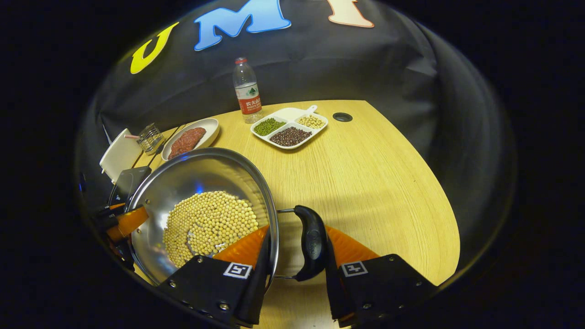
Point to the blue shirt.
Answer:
no blue shirt in view
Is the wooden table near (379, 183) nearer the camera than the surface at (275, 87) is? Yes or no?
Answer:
yes
